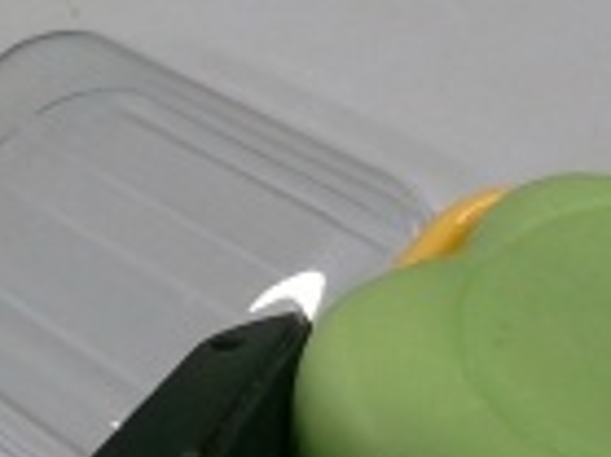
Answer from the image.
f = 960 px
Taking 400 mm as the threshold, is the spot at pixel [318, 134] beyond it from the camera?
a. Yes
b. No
b

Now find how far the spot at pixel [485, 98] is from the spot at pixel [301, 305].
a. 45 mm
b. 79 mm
b

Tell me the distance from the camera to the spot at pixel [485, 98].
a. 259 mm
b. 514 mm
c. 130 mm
a

